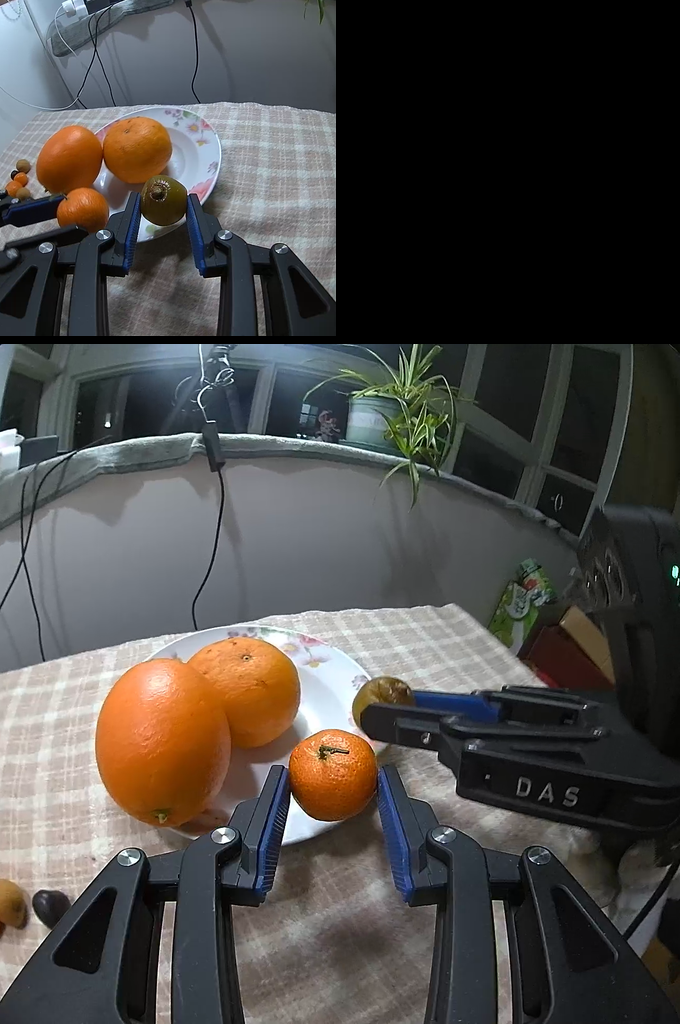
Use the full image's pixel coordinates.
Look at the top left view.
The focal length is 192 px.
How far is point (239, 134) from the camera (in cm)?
22.6
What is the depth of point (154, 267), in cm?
14.2
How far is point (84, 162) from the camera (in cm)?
16.3
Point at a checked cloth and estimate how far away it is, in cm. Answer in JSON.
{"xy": [300, 171], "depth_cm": 16.3}
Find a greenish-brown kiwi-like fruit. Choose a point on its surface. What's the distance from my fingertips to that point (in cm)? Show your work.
Where the fingertips would meet: at (163, 203), depth: about 12.9 cm
Greenish-brown kiwi-like fruit: at (164, 204), depth: about 10.7 cm
Ahead = object depth - fingertip depth = 10.7 - 12.9 = -2.2 cm
Right of the fingertips: about 0.0 cm
Down from the fingertips: about -0.5 cm
Straight-line distance = sqrt(ahead^2 + right^2 + down^2) = sqrt((-2.2)^2 + 0.0^2 + (-0.5)^2) = 2.3 cm
